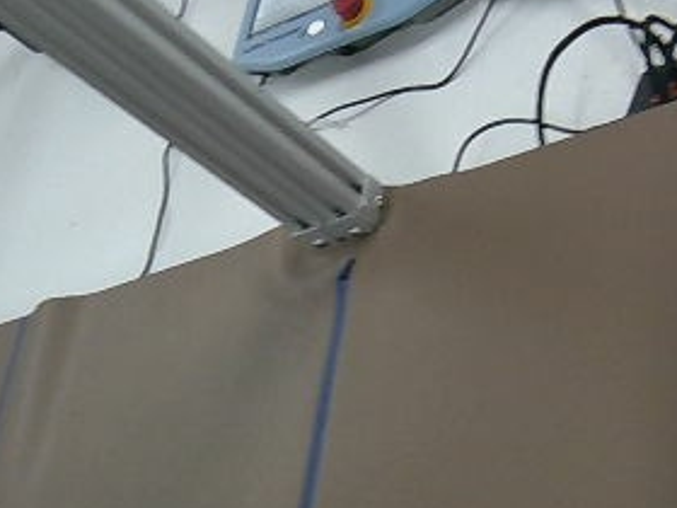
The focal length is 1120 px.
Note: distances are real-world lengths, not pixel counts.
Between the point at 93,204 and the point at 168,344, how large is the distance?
0.468m

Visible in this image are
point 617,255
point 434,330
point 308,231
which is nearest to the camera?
point 617,255

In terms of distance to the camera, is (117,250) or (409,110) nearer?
(409,110)

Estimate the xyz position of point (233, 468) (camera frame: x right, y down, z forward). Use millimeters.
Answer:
(-70, 142, 735)

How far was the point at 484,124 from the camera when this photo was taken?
89.6cm

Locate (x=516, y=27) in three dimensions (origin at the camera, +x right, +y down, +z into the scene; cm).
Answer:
(14.5, -18.3, 92.7)

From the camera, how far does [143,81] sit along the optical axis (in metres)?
0.641

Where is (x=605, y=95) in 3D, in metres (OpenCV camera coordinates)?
(0.194, -0.114, 0.819)

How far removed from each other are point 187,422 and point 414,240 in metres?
0.214

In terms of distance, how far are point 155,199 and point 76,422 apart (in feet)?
1.173

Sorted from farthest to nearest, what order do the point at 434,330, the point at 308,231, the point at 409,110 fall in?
the point at 409,110 → the point at 308,231 → the point at 434,330

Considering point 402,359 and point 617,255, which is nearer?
point 617,255

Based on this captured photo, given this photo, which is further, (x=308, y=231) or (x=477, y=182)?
(x=308, y=231)

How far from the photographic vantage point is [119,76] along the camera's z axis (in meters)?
0.641

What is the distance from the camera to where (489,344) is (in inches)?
25.12

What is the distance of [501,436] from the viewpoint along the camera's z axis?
601 mm

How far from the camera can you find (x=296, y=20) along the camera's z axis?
1113mm

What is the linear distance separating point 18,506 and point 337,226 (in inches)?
14.28

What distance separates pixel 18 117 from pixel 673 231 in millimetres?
1139

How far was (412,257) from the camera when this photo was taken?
71.7 centimetres

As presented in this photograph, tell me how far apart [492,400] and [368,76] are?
1.596 feet

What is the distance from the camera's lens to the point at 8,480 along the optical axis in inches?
35.96

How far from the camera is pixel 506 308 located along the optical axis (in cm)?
64.3
